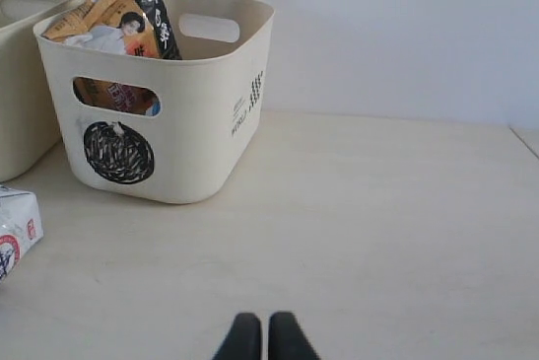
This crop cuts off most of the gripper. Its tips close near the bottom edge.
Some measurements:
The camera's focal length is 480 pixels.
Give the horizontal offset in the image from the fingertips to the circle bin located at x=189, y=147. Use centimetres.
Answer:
Estimate: 6.8 centimetres to the left.
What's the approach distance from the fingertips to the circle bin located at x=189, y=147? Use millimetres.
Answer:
Approx. 315 millimetres.
